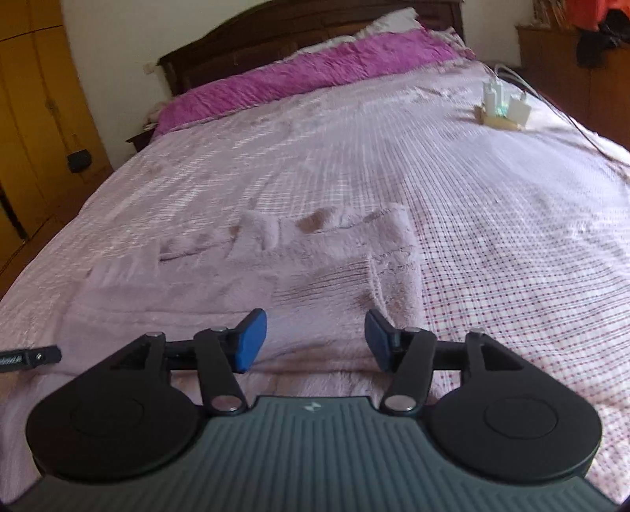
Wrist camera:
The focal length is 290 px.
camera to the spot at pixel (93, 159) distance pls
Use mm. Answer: 1992 millimeters
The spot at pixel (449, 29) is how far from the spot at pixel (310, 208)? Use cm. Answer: 180.0 centimeters
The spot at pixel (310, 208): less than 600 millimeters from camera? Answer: yes
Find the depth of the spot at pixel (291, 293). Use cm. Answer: 23.8 centimeters
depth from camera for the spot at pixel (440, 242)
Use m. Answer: 0.268 meters
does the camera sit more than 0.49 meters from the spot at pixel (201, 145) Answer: yes
